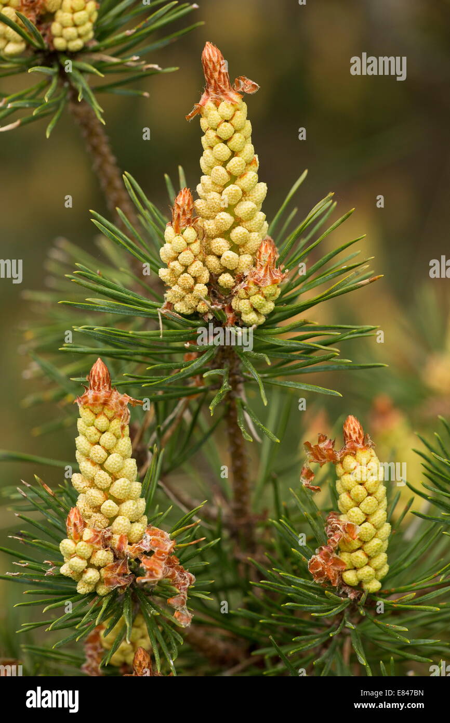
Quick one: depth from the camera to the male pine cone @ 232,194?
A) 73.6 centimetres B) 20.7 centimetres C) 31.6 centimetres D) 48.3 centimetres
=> B) 20.7 centimetres
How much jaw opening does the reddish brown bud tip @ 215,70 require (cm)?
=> 0.5 centimetres
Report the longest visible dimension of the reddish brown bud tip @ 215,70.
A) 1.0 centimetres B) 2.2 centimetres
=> A) 1.0 centimetres
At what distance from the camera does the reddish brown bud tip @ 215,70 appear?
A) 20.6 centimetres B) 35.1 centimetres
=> A) 20.6 centimetres
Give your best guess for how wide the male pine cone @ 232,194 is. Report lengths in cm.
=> 1.4 centimetres
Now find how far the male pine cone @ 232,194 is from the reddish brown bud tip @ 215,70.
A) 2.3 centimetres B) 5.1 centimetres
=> A) 2.3 centimetres
